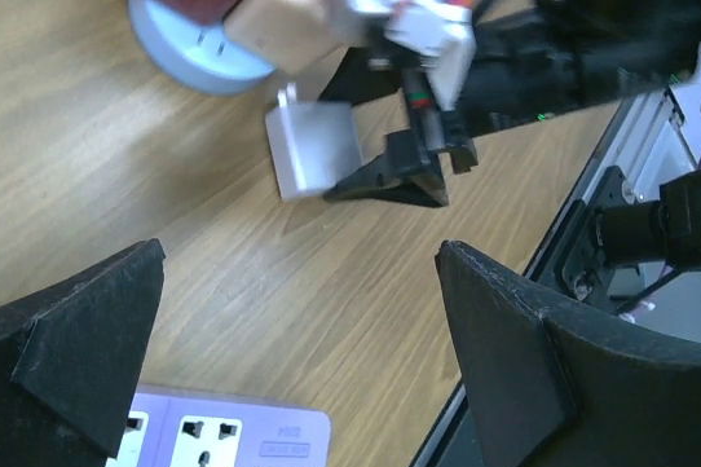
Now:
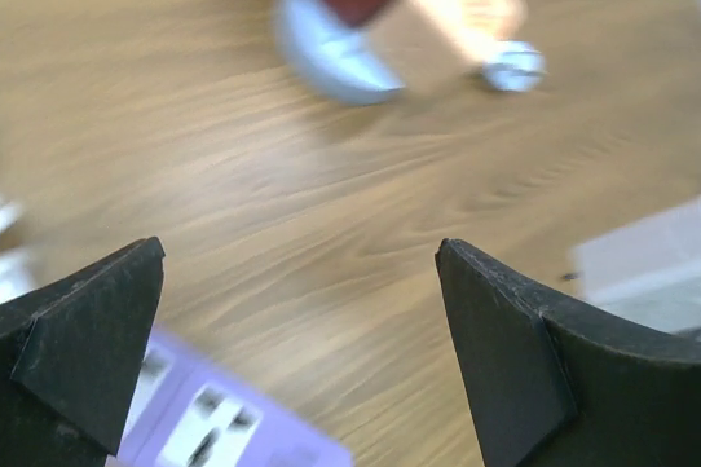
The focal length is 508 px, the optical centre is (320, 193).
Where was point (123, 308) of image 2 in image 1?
on the gripper
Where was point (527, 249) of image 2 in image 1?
hidden
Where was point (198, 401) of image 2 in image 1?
[182, 433]
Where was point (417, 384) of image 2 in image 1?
[366, 327]
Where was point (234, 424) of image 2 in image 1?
[221, 435]
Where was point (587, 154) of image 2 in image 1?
hidden
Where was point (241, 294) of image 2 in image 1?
[188, 311]
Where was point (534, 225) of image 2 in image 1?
hidden
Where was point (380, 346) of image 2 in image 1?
[326, 307]
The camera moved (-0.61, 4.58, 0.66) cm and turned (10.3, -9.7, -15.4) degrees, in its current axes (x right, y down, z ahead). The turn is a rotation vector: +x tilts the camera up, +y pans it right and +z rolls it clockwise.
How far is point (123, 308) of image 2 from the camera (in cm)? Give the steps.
Match in image 1: it moves with the camera, so can't triangulate
Depth by eye ~ 12.2 cm
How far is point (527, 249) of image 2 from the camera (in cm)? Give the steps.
Match in image 1: hidden, so can't triangulate
Depth by eye ~ 37.3 cm
